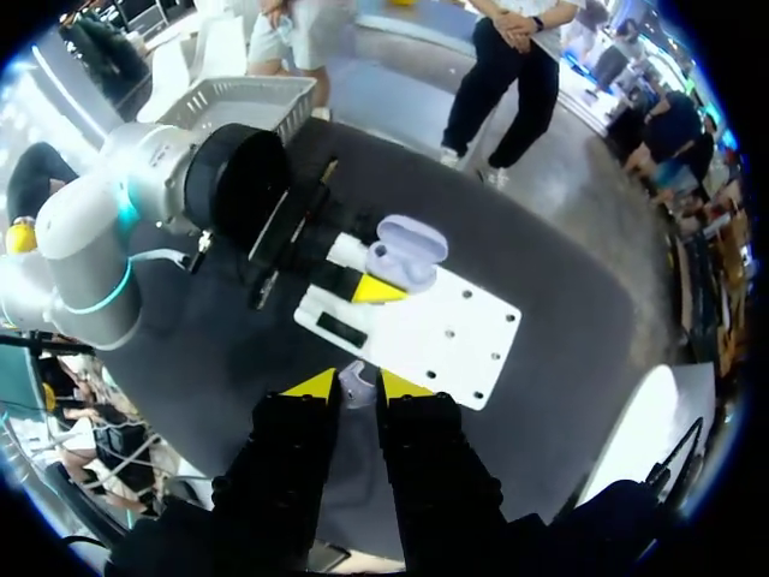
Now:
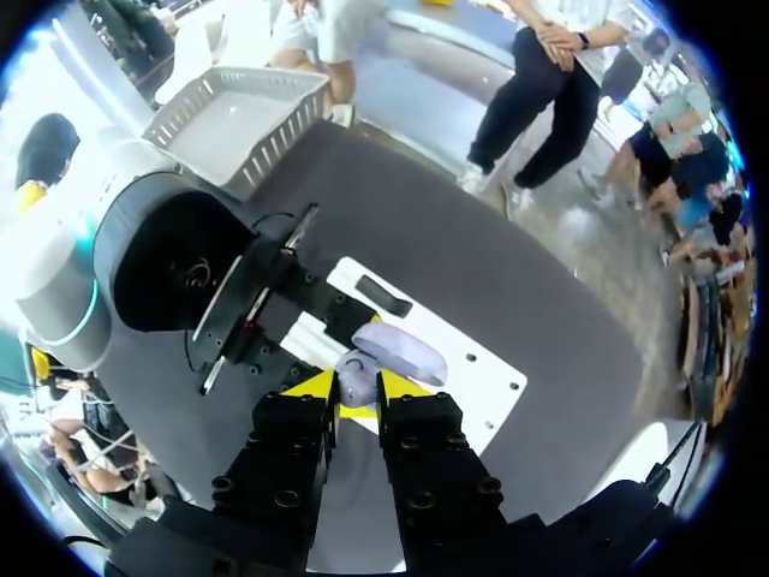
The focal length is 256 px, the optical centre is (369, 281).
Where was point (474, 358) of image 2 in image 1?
[469, 295]
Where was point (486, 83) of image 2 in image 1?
[453, 74]
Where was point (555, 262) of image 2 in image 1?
[528, 213]
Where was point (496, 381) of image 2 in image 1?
[493, 316]
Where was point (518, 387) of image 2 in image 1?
[514, 318]
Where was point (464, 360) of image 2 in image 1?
[461, 298]
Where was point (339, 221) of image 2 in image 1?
[340, 196]
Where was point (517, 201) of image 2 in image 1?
[493, 181]
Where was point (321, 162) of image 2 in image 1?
[317, 152]
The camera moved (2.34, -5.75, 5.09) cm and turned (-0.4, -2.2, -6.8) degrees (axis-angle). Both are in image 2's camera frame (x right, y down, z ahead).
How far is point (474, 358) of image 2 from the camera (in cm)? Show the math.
Match in image 1: (469, 295)
Lens distortion: too large to triangulate
Estimated depth: about 27.3 cm
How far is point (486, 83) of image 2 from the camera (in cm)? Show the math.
Match in image 1: (453, 74)
Lens distortion: too large to triangulate
Estimated depth: about 127.7 cm
